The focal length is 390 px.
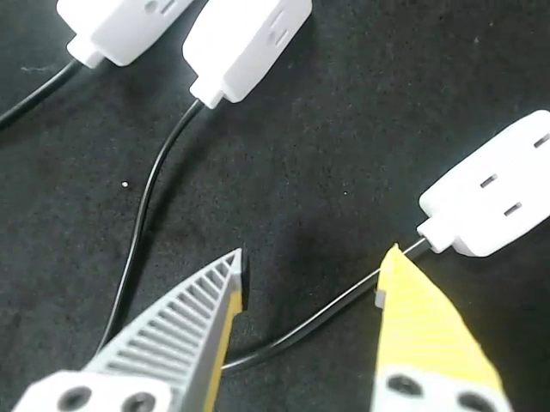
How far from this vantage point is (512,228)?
0.13m

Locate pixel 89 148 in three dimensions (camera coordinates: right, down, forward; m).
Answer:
(-0.071, -0.021, 0.159)

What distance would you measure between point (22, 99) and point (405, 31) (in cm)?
15.6

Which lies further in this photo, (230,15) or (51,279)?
(51,279)

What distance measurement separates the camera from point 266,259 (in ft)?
0.50

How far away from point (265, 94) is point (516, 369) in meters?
0.14

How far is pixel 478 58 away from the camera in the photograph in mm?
152

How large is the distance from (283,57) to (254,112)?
0.02 metres

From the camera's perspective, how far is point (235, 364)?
151mm

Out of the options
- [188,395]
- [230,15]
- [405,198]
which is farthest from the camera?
[405,198]

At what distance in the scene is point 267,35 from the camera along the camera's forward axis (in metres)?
0.14

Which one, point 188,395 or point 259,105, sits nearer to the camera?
point 188,395

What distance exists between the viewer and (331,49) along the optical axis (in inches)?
6.09

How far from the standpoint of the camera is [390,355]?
8.5 cm

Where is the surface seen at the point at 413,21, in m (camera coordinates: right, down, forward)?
(0.058, -0.070, 0.154)

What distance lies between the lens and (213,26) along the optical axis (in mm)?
129

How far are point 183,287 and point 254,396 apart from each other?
7.0cm

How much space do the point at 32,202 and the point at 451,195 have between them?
16.0cm

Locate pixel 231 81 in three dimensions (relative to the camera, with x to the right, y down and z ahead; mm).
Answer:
(-12, -42, 136)

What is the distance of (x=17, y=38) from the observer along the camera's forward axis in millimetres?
162

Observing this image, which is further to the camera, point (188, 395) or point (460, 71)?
point (460, 71)

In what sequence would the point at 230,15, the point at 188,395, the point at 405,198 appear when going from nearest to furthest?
the point at 188,395, the point at 230,15, the point at 405,198

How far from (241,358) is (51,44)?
14.9cm
